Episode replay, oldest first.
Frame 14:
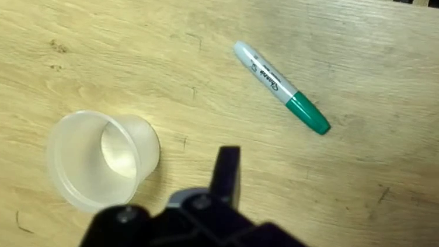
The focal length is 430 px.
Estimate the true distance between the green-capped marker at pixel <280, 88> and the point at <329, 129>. Roughly 71 mm.
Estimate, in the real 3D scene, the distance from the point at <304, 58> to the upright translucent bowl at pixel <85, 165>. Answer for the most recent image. Roughly 293 mm.
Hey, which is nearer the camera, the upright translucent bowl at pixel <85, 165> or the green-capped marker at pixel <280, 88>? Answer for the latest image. The green-capped marker.
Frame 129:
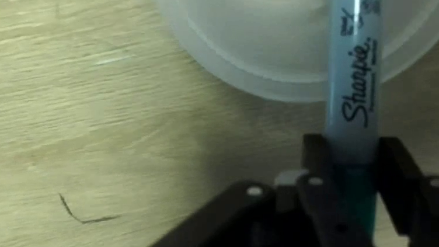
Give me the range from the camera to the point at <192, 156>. Roughly 268 mm.
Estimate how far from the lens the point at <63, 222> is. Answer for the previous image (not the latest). Roughly 611 mm.
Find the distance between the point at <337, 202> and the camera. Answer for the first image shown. Roughly 472 mm.
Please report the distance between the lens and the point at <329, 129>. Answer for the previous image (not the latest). Roughly 462 mm.
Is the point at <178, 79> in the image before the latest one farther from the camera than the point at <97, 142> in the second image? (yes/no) Yes.
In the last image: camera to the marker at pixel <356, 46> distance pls Roughly 150 mm.
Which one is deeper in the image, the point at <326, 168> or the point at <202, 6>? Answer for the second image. The point at <202, 6>.
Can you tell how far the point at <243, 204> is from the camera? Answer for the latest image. Roughly 113 mm.
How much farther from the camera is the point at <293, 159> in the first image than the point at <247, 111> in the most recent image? 229 mm.
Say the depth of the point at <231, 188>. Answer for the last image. Roughly 122 mm.
